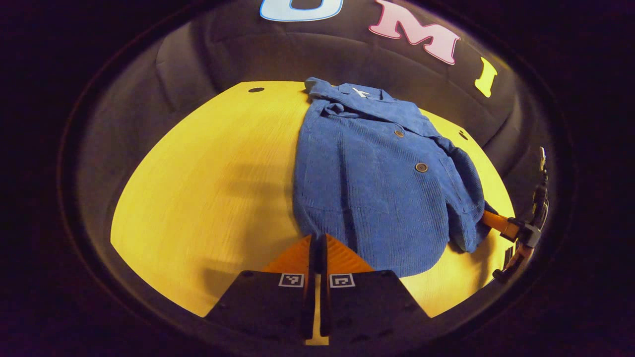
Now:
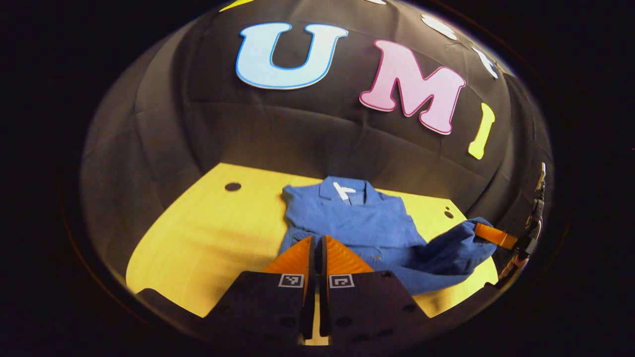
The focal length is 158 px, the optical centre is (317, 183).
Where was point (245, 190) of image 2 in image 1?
[267, 90]
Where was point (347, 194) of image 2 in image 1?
[364, 94]
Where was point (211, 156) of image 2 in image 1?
[232, 80]
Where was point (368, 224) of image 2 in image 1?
[385, 113]
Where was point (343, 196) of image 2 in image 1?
[361, 94]
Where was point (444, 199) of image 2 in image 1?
[457, 125]
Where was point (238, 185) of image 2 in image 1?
[261, 89]
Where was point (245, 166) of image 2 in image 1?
[266, 80]
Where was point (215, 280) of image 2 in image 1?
[234, 149]
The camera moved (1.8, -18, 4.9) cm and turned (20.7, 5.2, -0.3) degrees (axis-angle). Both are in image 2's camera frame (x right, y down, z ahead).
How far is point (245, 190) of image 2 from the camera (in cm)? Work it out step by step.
In image 1: (267, 90)
Lens distortion: too large to triangulate
Depth ≈ 43.6 cm
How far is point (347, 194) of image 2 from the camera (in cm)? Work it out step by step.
In image 1: (364, 94)
Lens distortion: too large to triangulate
Depth ≈ 48.1 cm
